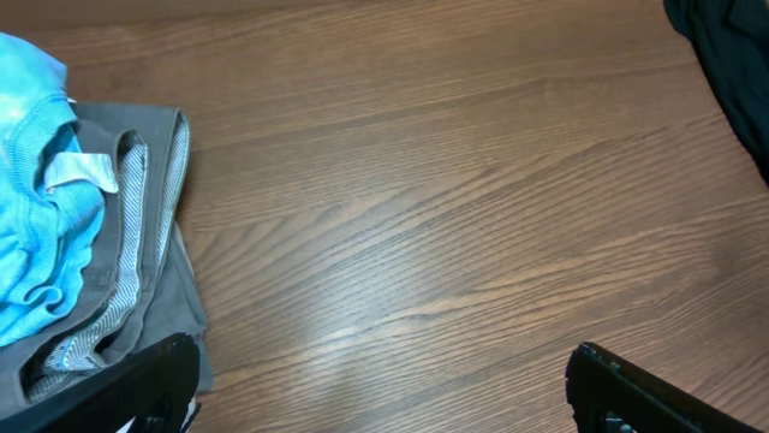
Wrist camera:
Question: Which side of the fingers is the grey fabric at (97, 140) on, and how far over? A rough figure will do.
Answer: 0.19m left

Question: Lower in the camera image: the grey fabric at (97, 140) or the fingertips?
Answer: the fingertips

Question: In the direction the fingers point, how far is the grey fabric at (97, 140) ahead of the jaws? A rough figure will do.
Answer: 0.18m

